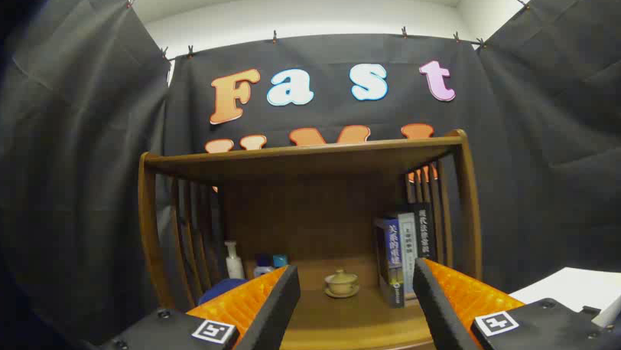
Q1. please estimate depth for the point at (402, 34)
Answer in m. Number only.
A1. 1.16

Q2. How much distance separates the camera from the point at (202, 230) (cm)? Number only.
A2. 57

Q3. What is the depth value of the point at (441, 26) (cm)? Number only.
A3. 136

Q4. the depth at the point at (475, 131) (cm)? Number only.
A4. 101

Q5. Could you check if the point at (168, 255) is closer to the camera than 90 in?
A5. yes

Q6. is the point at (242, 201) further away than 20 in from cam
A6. yes

